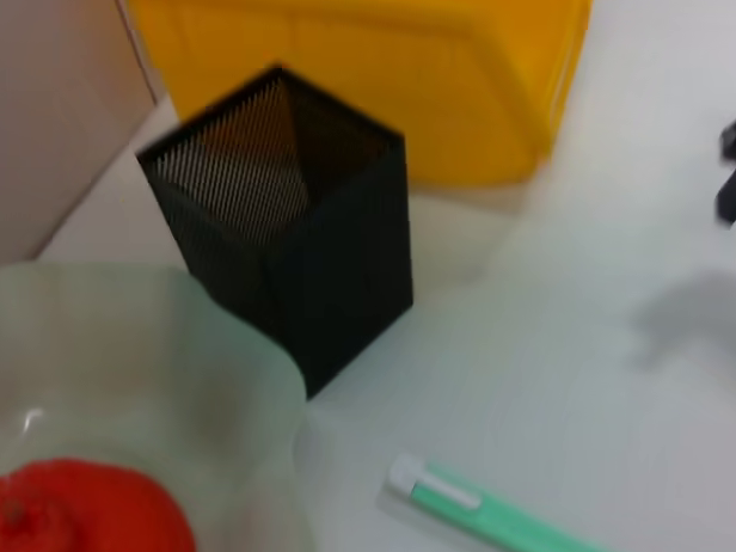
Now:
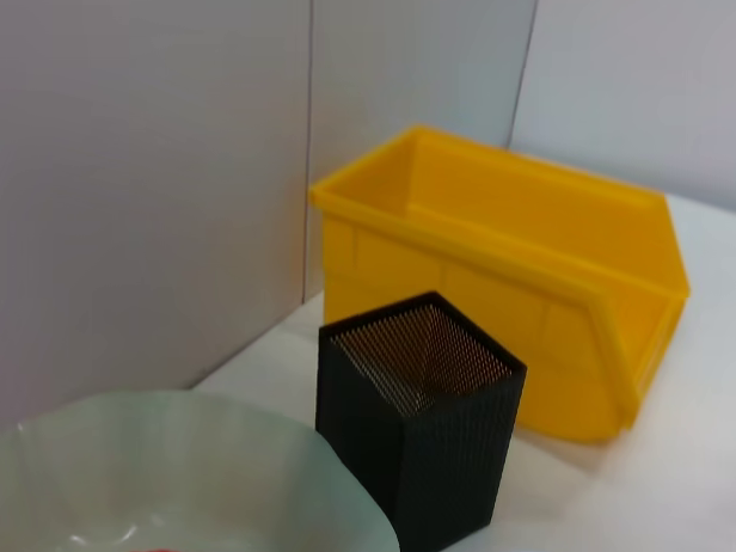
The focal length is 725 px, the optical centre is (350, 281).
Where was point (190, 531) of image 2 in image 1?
[81, 413]
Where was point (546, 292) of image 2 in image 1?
[415, 22]
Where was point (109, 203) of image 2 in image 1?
out of view
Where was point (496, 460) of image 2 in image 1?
[397, 245]
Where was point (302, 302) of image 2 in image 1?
[155, 103]
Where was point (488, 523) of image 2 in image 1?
[411, 303]
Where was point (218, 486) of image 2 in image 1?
[94, 360]
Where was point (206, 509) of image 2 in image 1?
[90, 386]
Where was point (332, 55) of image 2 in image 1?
out of view
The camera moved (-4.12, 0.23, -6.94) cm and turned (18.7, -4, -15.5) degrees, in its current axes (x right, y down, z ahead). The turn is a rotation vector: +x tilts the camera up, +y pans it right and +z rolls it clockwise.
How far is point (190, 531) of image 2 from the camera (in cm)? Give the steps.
Same point in image 1: (81, 413)
Lens distortion: small
With the camera's turn undone = (81, 413) rotated by (-18.7, 4, 15.5) degrees = (52, 592)
Shift in x = 52 - 190 = -138 px
Pixels from centre = 52 - 350 = -298 px
Depth = (focal length * move right - pixels from centre * move ahead) / shift = (725 * (-4.12) - (-298) * (-6.94)) / (-138) = (-2987 - 2068.12) / (-138) = -5055.12 / (-138) = 36.6 cm
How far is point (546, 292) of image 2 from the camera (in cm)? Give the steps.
Same point in image 1: (415, 22)
Lens distortion: small
With the camera's turn undone = (415, 22) rotated by (-18.7, 4, 15.5) degrees = (494, 297)
Shift in x = 494 - 546 = -52 px
Pixels from centre = 494 - 350 = 144 px
Depth = (focal length * move right - pixels from centre * move ahead) / shift = (725 * (-4.12) - 144 * (-6.94)) / (-52) = (-2987 - (-999.36)) / (-52) = -1987.64 / (-52) = 38.2 cm
